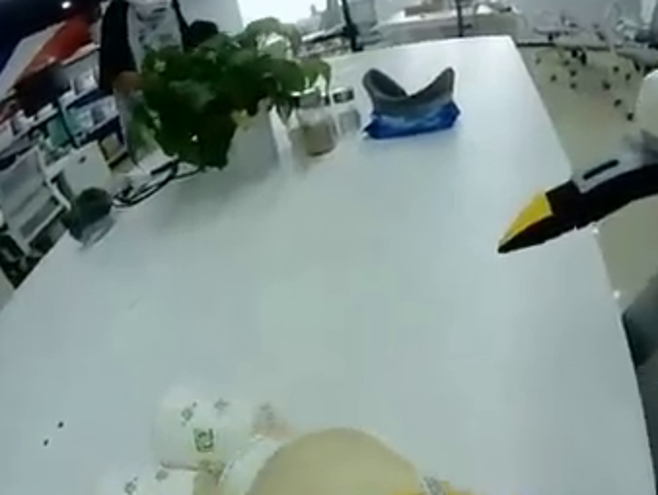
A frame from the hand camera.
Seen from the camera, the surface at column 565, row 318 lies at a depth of 31.2 cm.
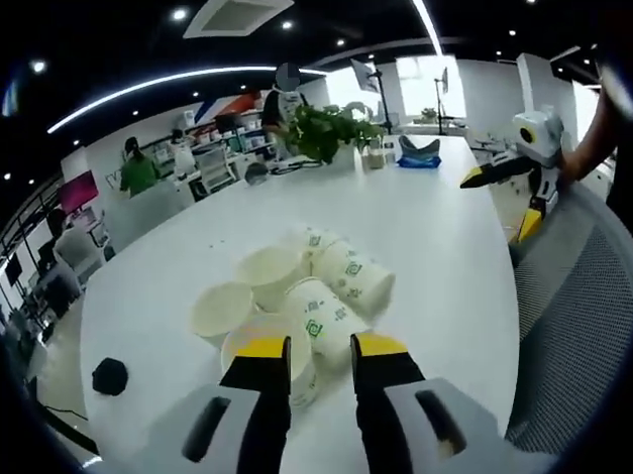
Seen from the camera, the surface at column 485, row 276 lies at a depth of 23.8 cm.
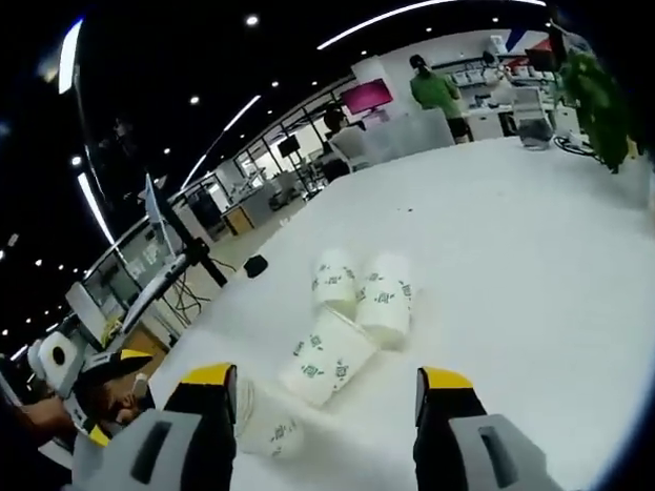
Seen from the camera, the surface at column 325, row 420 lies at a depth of 16.7 cm.
